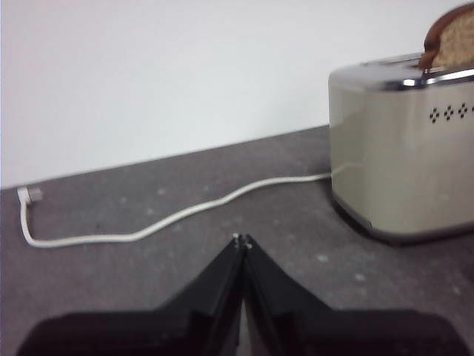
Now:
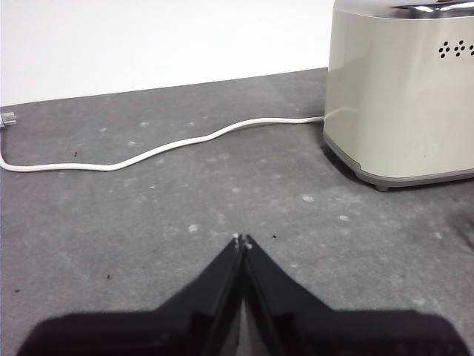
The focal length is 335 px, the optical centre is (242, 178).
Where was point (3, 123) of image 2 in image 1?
[30, 200]
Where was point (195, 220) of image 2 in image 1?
hidden
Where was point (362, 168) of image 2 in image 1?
[373, 224]
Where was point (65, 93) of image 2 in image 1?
[87, 167]
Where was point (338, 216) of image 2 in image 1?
[355, 276]
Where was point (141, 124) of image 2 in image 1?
[158, 192]
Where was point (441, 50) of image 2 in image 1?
[431, 115]
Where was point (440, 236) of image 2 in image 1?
[458, 292]
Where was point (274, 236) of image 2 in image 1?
hidden
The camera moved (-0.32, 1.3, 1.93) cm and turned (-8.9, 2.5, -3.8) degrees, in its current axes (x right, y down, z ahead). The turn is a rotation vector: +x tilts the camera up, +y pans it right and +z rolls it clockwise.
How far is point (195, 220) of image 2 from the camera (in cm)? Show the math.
Same point in image 1: hidden, so can't triangulate
Estimated depth ≈ 33.9 cm
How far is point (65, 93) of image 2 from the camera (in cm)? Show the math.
Same point in image 1: (87, 167)
Lens distortion: small
Without the rotation = (87, 167) rotated by (8.9, -2.5, 3.8) degrees = (68, 102)
Shift in y = 102 - 93 = 9 px, too small to triangulate
Estimated depth ≈ 69.6 cm
